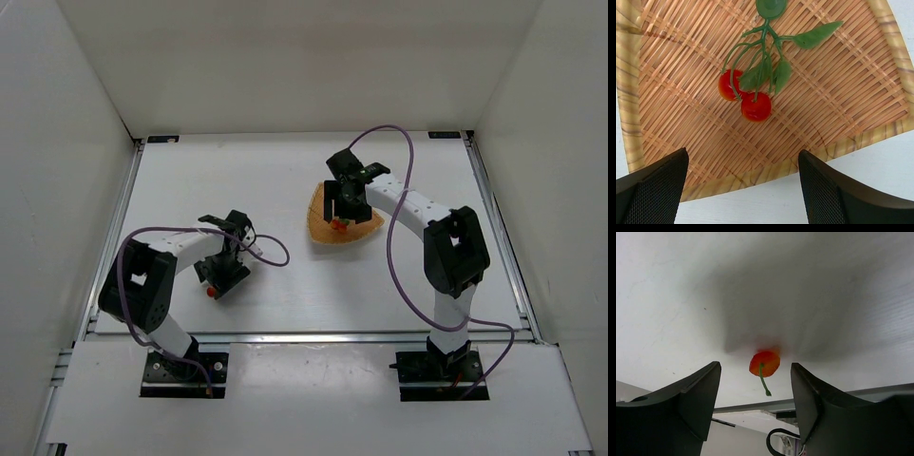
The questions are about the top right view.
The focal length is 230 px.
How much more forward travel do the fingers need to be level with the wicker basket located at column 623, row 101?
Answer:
About 0.039 metres, forward only.
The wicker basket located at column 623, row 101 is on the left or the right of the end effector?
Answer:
Pretty sure it's left.
